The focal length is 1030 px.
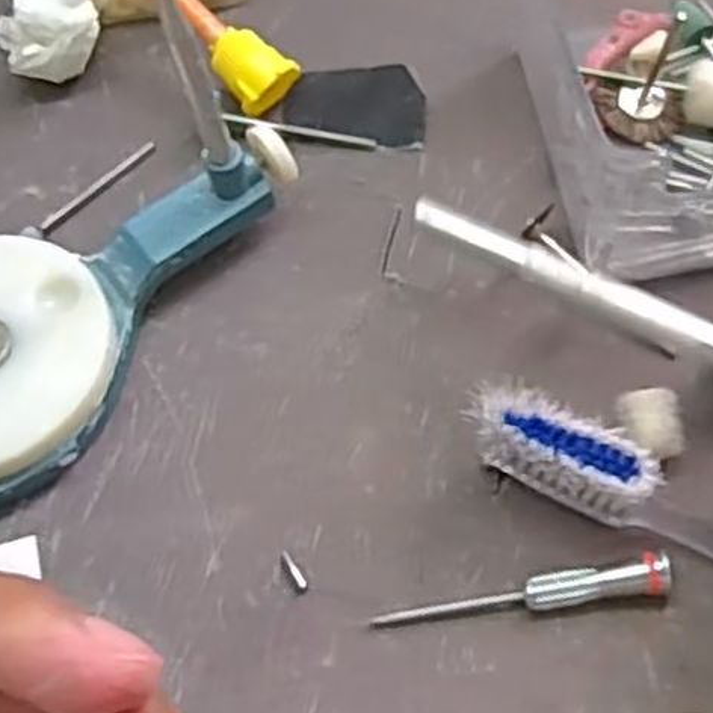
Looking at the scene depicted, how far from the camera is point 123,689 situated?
13.9 centimetres

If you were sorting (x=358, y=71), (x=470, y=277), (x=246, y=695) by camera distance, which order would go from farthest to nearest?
(x=358, y=71)
(x=470, y=277)
(x=246, y=695)

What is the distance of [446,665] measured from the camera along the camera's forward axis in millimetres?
214

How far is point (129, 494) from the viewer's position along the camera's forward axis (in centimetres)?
23.3

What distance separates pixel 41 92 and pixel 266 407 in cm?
11.3

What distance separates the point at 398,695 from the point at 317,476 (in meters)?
0.047

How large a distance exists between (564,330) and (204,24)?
0.123 m

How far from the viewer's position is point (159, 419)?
240 millimetres

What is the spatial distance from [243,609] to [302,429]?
0.039m

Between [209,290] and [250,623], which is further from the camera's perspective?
[209,290]

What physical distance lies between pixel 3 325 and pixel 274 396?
2.38 inches

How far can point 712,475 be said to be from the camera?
22.6 centimetres

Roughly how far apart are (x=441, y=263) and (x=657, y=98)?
0.075 m

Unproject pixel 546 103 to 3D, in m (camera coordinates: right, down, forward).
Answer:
(0.051, -0.068, 0.266)

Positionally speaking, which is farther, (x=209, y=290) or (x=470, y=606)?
(x=209, y=290)

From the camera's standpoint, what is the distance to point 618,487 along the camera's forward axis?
205 millimetres

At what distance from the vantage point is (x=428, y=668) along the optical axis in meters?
0.214

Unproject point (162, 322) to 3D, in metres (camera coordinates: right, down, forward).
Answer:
(-0.045, -0.009, 0.251)

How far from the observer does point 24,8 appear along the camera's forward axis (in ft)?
0.864

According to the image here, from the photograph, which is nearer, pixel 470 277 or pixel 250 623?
pixel 250 623

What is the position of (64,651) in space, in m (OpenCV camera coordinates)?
(-0.036, 0.036, 0.139)

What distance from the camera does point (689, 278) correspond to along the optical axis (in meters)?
0.243

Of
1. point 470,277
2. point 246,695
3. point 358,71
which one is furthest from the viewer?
point 358,71
